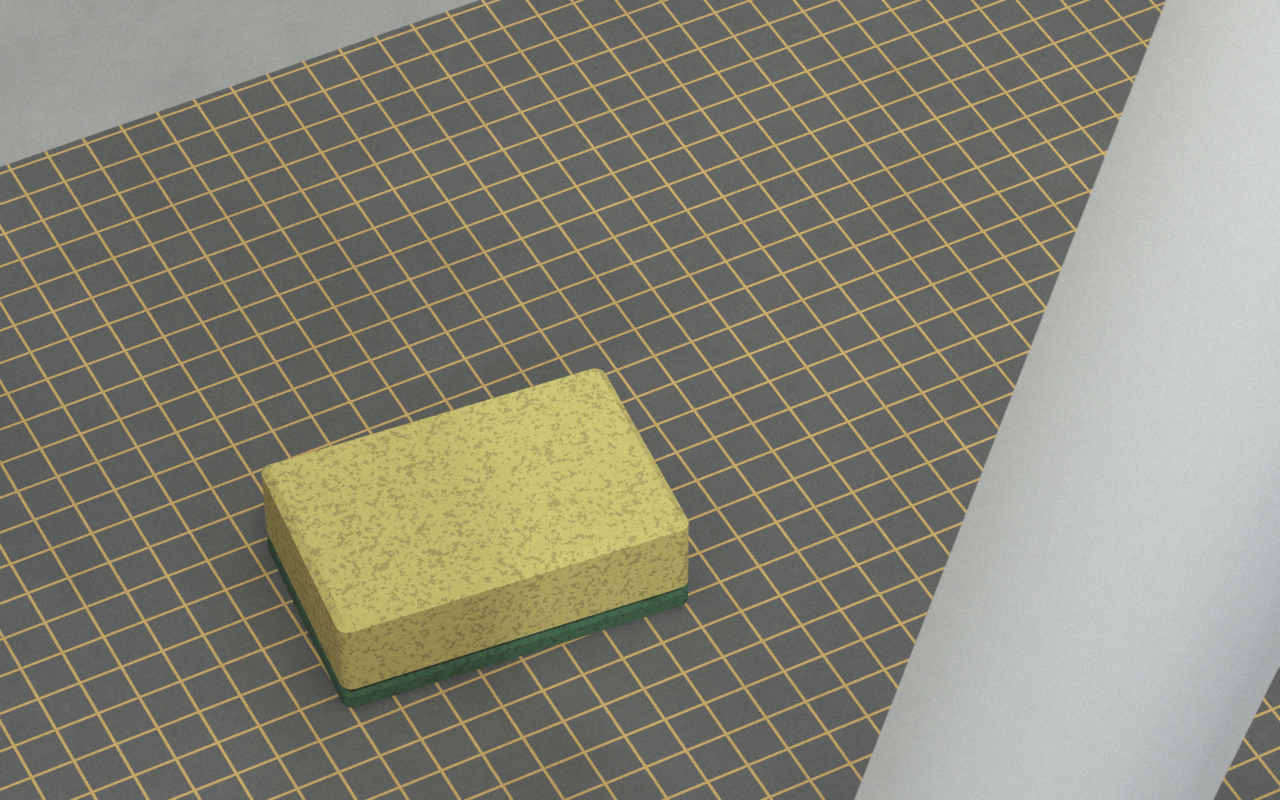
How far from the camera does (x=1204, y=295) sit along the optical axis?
665mm

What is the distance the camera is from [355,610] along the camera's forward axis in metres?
1.190

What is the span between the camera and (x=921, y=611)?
1231 mm

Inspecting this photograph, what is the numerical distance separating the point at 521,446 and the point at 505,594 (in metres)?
0.045

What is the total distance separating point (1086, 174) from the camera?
1.340 m

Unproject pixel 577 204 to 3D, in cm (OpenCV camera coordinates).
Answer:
(-1.7, -5.3, 133.2)

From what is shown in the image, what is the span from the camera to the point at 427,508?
1.213m

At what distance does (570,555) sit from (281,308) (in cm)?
14.3

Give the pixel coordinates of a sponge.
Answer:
(475,536)

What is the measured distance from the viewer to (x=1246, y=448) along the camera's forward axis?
2.242 ft

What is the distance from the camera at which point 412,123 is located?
4.445 ft

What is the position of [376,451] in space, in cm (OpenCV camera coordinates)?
(-6.6, 1.3, 122.7)

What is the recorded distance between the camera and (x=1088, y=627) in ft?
2.369

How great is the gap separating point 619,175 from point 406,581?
0.185 metres

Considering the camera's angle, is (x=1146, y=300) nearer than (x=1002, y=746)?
Yes

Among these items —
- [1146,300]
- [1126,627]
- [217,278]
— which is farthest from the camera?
[217,278]

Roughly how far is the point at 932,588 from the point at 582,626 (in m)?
0.090

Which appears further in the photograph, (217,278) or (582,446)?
(217,278)
